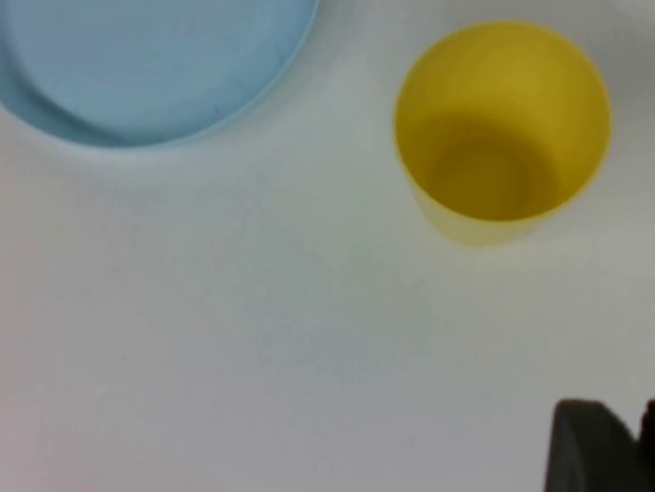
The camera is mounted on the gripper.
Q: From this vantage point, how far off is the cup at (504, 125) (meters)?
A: ~0.35m.
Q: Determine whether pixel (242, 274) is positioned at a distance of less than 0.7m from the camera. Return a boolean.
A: True
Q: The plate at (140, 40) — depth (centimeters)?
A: ~40cm.
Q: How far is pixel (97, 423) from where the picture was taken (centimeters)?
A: ~37cm.
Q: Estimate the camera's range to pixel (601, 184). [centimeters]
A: ~36cm.
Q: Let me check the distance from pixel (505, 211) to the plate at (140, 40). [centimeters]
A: ~21cm.
